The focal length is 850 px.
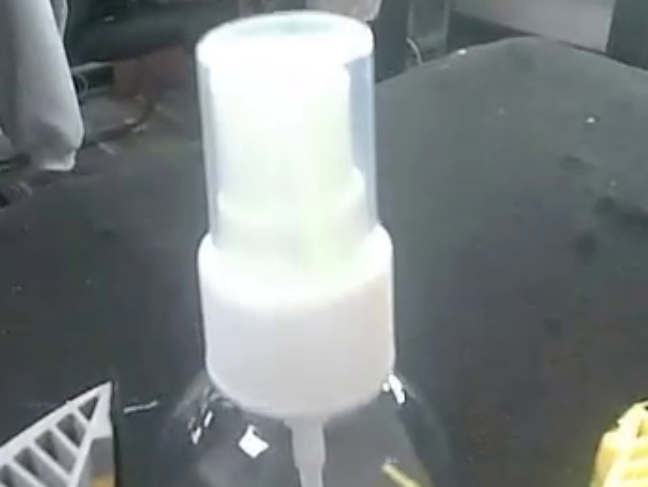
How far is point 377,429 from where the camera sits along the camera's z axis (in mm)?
104

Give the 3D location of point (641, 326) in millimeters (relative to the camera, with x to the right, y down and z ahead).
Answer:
(106, 28, 301)

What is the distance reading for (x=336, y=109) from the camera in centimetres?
8.4

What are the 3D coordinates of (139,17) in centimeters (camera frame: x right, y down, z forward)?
(-43.6, -53.5, 200.1)

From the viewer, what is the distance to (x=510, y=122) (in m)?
0.450

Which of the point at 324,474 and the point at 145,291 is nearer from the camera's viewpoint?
the point at 324,474

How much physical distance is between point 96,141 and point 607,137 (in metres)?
1.981

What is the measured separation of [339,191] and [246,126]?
0.012 meters

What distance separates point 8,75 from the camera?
1705 millimetres

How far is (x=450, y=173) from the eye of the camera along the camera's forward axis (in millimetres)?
400

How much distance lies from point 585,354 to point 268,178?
0.224m

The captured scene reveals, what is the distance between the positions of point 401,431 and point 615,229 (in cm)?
27.4

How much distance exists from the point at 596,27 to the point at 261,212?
2.349 m

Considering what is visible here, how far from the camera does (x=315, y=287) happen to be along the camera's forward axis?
0.091m

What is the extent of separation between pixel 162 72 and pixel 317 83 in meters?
2.504

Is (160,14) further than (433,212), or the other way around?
(160,14)

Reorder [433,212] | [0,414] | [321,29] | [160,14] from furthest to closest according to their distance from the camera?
[160,14]
[433,212]
[0,414]
[321,29]

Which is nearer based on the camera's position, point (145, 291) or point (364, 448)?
point (364, 448)

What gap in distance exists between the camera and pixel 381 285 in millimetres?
97

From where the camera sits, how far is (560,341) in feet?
0.959

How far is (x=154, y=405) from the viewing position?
0.253 meters

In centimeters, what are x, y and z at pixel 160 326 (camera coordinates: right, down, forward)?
(-5.6, 2.9, 28.8)

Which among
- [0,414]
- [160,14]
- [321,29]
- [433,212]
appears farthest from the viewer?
[160,14]
